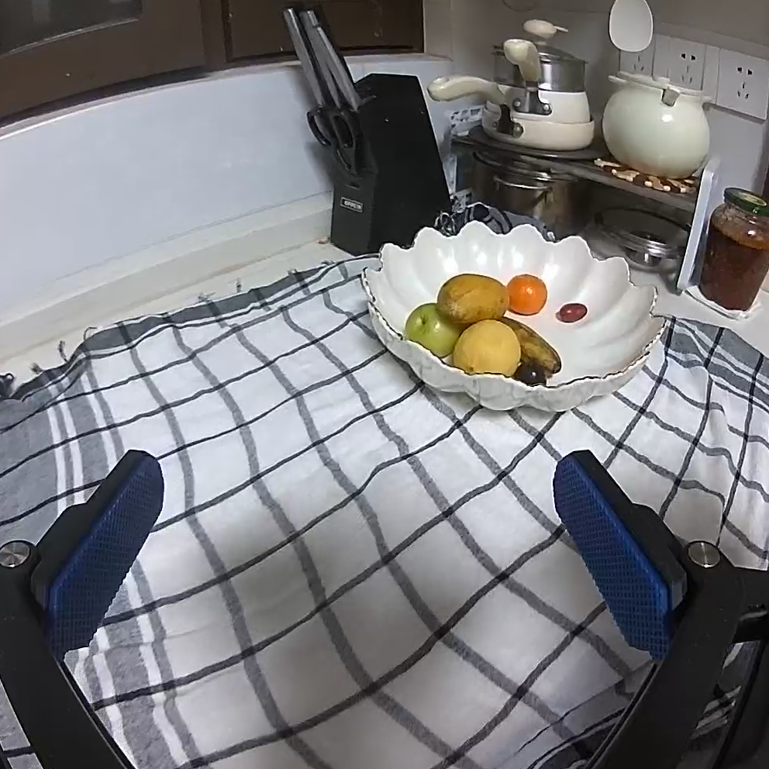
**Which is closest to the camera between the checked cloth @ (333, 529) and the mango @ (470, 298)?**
The checked cloth

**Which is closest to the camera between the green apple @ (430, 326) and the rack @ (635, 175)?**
The green apple

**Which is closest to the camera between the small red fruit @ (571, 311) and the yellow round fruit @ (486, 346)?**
The yellow round fruit

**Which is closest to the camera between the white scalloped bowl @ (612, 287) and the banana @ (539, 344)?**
The banana

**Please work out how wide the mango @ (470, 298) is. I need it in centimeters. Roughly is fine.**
4 centimeters

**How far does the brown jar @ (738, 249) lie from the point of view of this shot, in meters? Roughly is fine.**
0.44 meters

